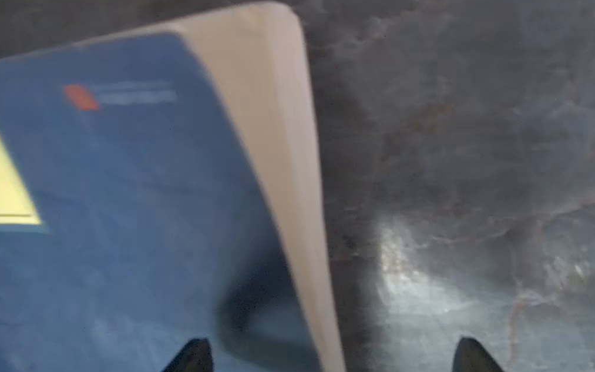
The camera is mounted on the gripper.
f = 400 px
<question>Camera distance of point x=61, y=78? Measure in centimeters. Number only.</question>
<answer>9.6</answer>
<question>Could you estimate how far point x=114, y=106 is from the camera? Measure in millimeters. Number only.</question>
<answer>94</answer>
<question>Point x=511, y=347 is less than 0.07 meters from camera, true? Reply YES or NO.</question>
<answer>NO</answer>
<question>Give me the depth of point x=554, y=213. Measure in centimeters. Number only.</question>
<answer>10.0</answer>
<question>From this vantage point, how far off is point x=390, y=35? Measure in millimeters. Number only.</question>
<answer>101</answer>
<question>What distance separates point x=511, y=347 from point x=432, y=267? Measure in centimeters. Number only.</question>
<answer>3.1</answer>
